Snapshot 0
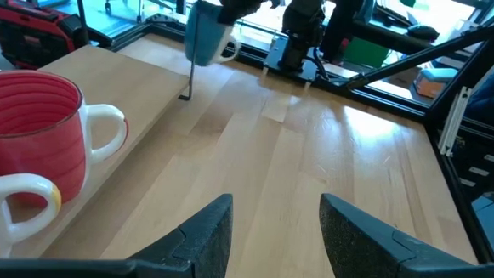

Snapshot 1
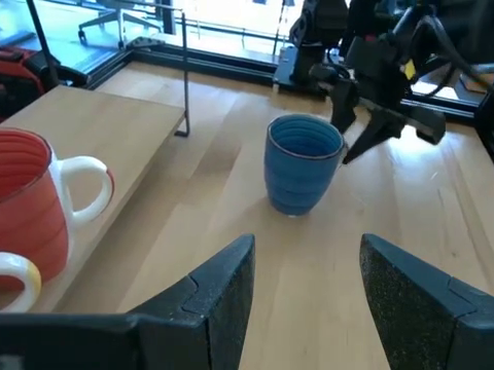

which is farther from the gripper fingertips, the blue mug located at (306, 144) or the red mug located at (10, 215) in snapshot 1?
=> blue mug
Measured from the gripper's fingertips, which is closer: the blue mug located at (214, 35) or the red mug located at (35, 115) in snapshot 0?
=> red mug
